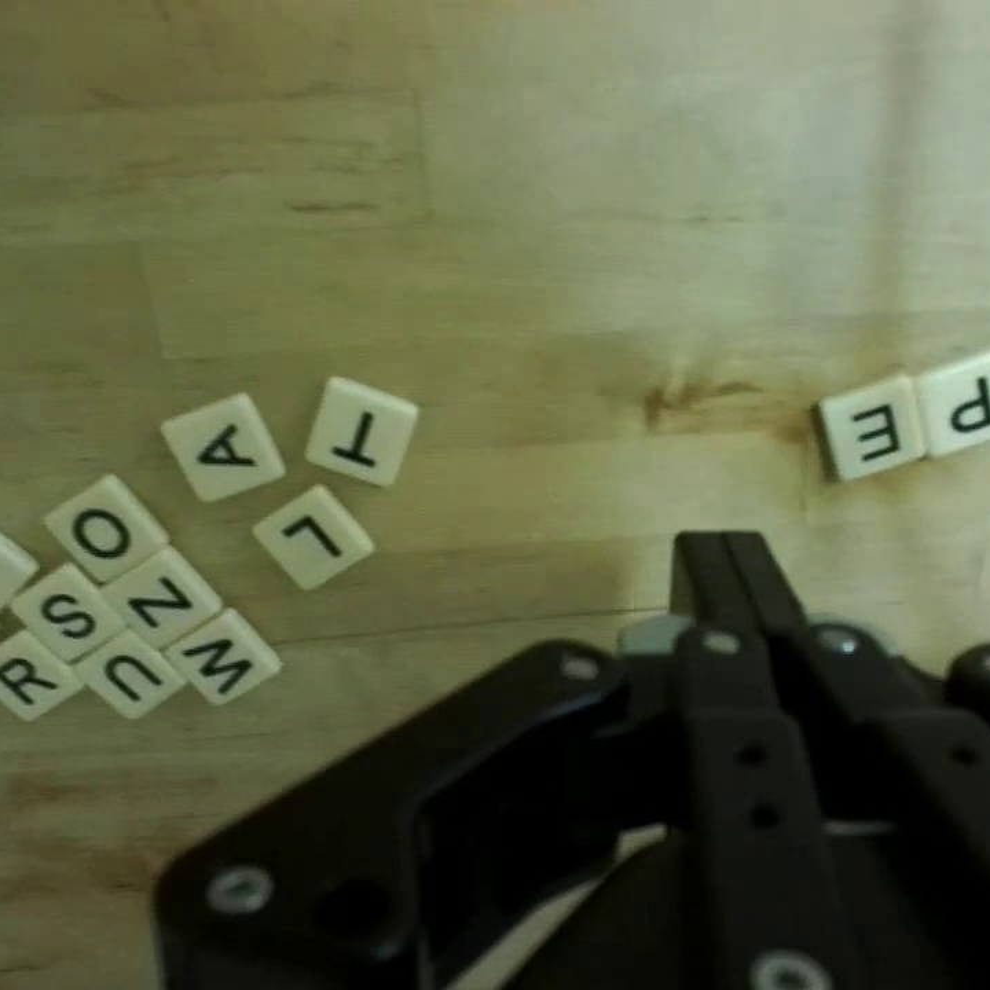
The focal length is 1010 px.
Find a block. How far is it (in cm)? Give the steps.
Location: (222, 447)
Edges: (180, 469), (268, 429)
Size in pixels = √((268 - 180)² + (469 - 429)²) = 97 px
True size ≈ 2.0 cm
Depth = focal length × true size / size in pixels = 1010 × 2.0 / 97 = 20.8 cm
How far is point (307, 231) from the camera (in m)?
0.190
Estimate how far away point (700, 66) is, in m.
0.180
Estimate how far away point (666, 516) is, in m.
0.218
